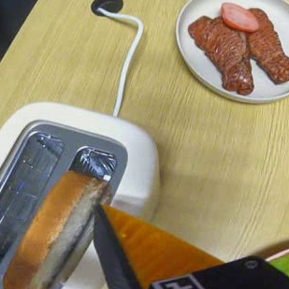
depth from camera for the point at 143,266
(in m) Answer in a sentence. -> The point at 143,266 appears at a camera distance of 0.102m.
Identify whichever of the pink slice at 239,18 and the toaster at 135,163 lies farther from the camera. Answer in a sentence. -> Of the pink slice at 239,18 and the toaster at 135,163, the more distant from the viewpoint is the pink slice.
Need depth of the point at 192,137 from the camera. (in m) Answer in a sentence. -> By my estimate, the point at 192,137 is 0.377m from the camera.
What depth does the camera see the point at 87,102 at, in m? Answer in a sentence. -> Seen from the camera, the point at 87,102 lies at a depth of 0.413m.
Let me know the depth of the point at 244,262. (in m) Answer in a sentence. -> Relative to the camera, the point at 244,262 sits at a depth of 0.094m.
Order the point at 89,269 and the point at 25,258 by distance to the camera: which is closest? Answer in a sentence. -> Of the point at 89,269 and the point at 25,258, the lower depth value goes to the point at 25,258.
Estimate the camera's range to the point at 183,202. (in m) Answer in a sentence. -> The camera sees the point at 183,202 at a depth of 0.351m.
